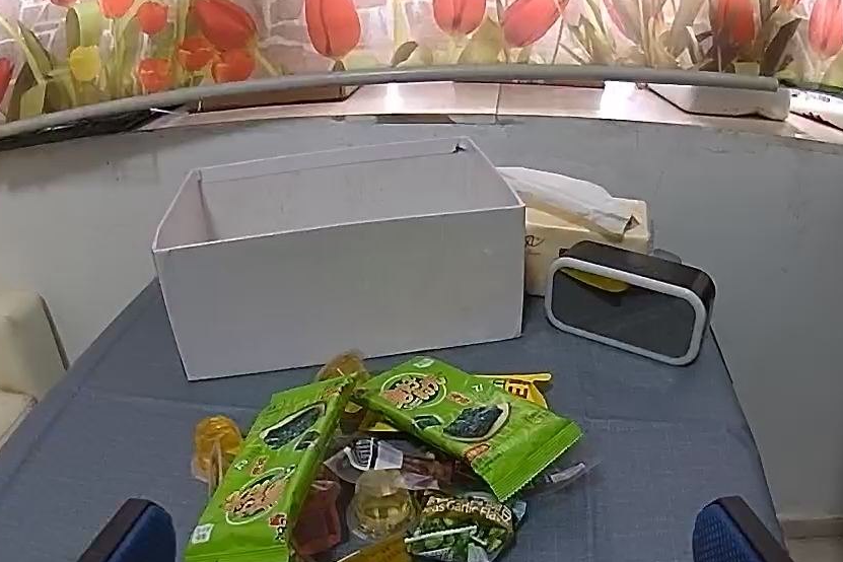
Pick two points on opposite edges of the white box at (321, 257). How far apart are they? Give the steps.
Real size ≈ 28.1 cm
Edge pixels: (159, 280), (523, 230)
Apparent size = √((523 − 159)² + (280 − 230)²) = 367 px
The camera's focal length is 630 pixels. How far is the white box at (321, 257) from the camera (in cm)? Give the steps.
Distance from the camera = focal length × real size ÷ apparent size = 630 × 28.1 ÷ 367 = 48.2 cm
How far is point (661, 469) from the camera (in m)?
0.387
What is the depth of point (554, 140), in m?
0.693
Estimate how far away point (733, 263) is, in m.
0.733
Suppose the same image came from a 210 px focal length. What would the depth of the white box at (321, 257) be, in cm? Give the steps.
Distance from the camera = focal length × real size ÷ apparent size = 210 × 28.1 ÷ 367 = 16.1 cm
